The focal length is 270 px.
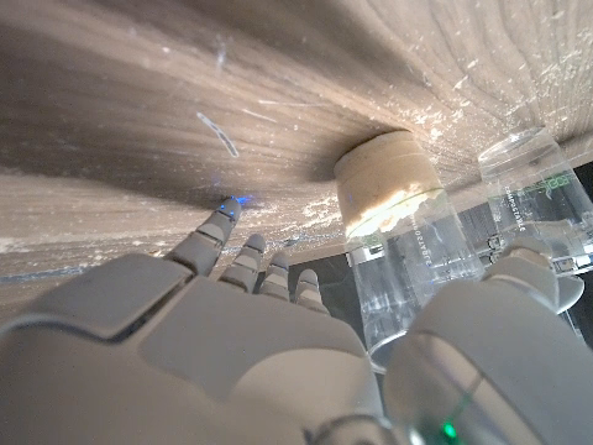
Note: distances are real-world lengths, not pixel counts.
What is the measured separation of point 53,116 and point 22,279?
202 mm

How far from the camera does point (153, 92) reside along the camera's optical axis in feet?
0.310

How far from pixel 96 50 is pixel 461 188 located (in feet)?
1.627

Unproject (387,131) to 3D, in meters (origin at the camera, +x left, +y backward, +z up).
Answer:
(-0.057, -0.170, 0.052)

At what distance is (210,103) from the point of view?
10.6 centimetres

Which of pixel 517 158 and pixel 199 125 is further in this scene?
pixel 517 158

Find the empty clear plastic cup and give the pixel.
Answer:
(528, 186)

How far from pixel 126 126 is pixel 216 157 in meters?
0.043

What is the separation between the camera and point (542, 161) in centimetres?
25.2

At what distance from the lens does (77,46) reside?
0.245 feet

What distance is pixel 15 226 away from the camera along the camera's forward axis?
5.79 inches

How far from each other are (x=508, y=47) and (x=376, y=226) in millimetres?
102

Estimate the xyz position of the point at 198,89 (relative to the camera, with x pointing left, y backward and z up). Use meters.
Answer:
(0.034, -0.099, 0.042)

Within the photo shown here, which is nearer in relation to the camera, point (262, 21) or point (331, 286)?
point (262, 21)

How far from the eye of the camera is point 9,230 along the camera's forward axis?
0.148 metres

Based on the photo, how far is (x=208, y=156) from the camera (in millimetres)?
139

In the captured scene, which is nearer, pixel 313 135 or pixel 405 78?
pixel 405 78

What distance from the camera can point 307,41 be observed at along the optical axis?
9.3cm
